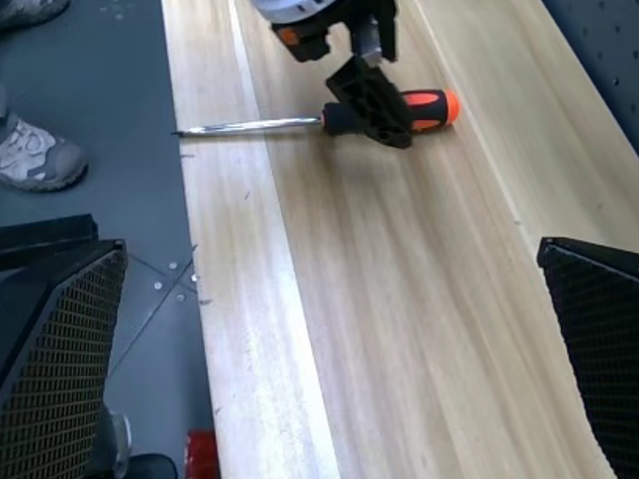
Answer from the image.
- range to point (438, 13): 0.467 m
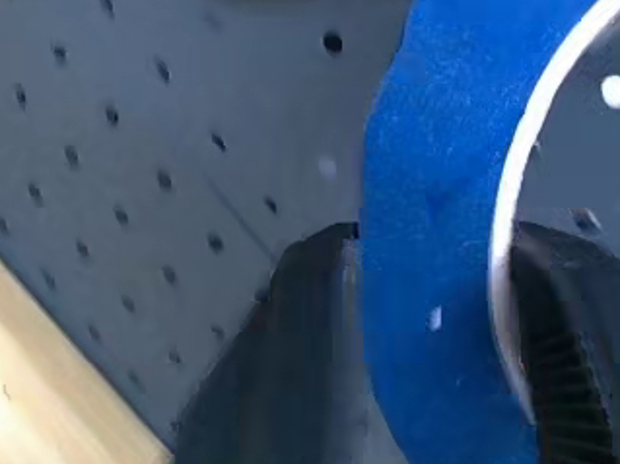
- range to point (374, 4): 0.174 m
